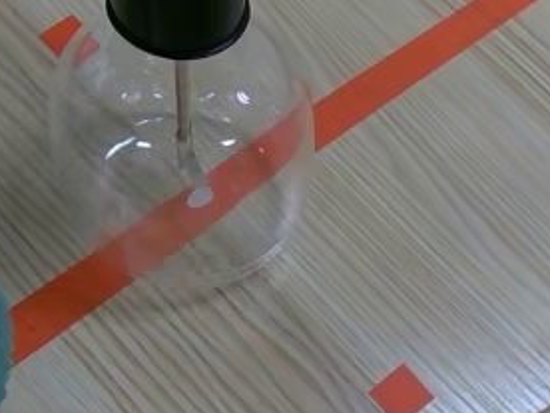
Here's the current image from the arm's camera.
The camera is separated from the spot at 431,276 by 33.1 centimetres.
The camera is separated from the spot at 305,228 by 33.9 centimetres.
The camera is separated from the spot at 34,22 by 38.1 centimetres.
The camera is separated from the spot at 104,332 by 31.2 centimetres.
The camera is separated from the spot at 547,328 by 32.3 centimetres.
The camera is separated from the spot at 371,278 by 32.9 centimetres.
